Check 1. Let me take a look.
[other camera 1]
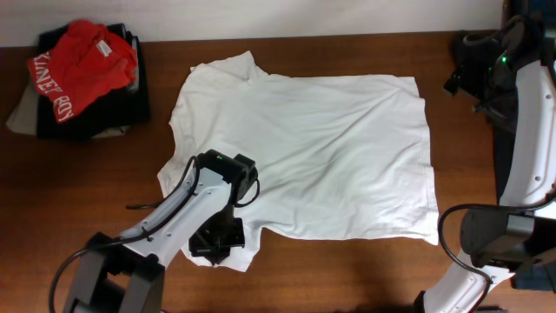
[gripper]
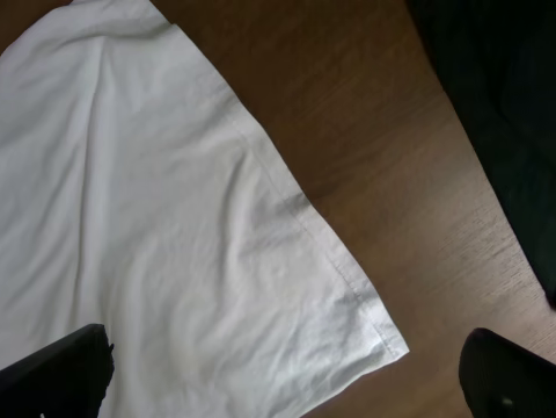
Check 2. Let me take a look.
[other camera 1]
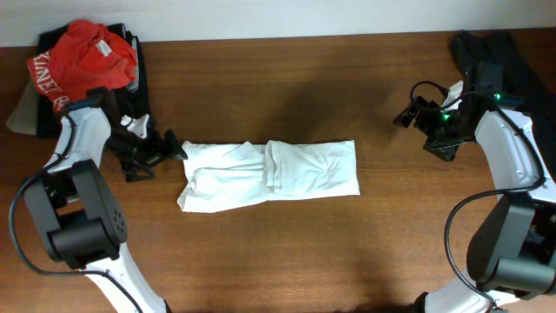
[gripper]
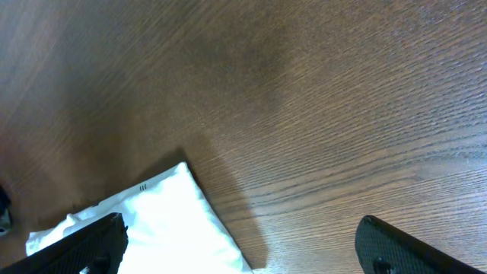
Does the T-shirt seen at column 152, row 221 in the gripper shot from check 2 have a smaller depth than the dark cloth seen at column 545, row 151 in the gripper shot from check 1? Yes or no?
Yes.

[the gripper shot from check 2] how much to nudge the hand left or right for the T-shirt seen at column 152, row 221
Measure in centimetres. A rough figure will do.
10 cm left.

